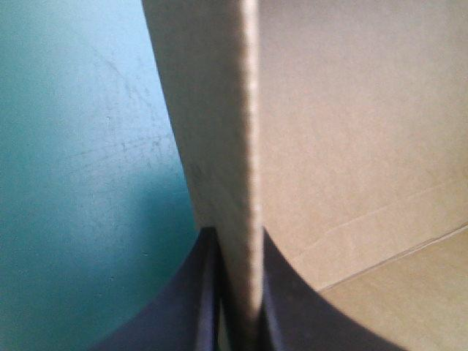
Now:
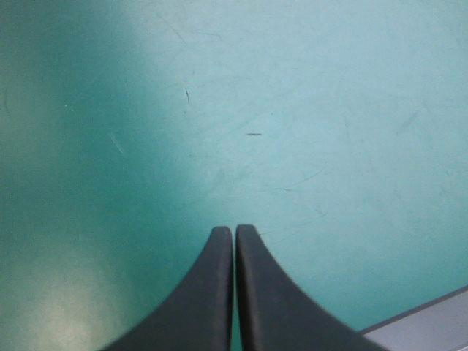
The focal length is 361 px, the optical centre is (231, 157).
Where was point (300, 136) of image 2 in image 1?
out of view
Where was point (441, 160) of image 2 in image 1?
out of view
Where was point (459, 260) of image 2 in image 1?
out of view
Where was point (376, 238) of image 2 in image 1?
out of view
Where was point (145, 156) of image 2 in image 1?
out of view
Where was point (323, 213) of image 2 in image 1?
out of view
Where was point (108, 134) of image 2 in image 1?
out of view
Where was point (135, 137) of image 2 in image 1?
out of view
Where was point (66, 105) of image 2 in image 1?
out of view
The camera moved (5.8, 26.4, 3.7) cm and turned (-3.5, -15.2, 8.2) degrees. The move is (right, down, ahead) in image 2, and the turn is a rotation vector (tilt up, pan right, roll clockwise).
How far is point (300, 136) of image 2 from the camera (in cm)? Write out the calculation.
Match in image 1: out of view, so can't triangulate
Estimated depth ≈ 23.2 cm
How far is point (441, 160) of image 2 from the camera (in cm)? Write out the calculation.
Match in image 1: out of view, so can't triangulate
Estimated depth ≈ 23.2 cm
